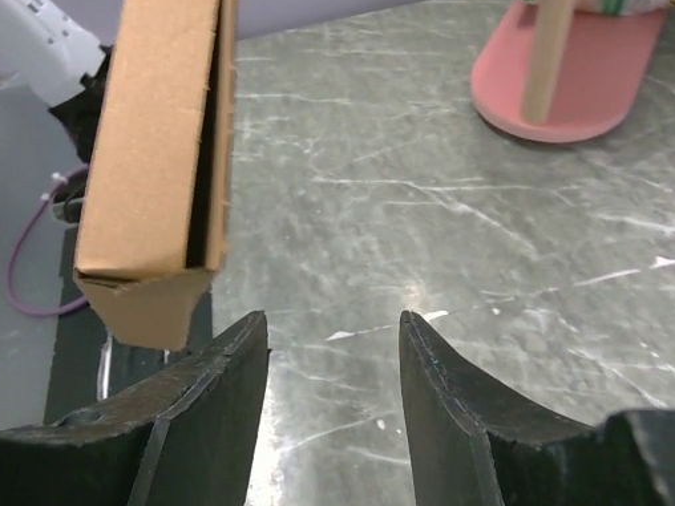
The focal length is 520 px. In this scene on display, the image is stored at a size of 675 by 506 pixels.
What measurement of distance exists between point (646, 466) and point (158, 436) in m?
0.056

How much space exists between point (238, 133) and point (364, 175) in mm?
177

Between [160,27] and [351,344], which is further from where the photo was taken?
[351,344]

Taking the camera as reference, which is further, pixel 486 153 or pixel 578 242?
pixel 486 153

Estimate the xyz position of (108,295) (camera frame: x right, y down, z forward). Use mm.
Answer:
(-68, 13, 155)

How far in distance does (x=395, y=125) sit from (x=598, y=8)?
295 mm

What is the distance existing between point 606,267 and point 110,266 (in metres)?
0.449

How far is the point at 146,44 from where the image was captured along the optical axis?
0.165 m

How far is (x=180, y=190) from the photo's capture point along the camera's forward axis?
15.0 cm

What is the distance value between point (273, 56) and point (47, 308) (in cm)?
43.8

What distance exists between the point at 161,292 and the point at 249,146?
494 mm

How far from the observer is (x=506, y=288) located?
470mm

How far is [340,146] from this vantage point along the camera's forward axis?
60.7 centimetres

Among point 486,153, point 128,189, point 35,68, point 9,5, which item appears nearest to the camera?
point 128,189

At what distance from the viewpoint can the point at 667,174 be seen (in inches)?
20.50

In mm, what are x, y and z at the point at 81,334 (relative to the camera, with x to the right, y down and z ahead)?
(-243, 77, 500)

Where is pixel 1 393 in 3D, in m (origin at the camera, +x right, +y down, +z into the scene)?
(-0.304, 0.128, 0.475)

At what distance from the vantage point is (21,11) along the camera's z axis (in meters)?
0.431

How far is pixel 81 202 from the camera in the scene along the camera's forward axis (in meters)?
0.598

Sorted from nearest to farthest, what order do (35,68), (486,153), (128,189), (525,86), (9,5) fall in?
1. (128,189)
2. (9,5)
3. (35,68)
4. (525,86)
5. (486,153)

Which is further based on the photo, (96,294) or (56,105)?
(56,105)

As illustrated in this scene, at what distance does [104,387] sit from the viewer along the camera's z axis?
1.524ft

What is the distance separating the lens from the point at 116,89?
6.23 inches
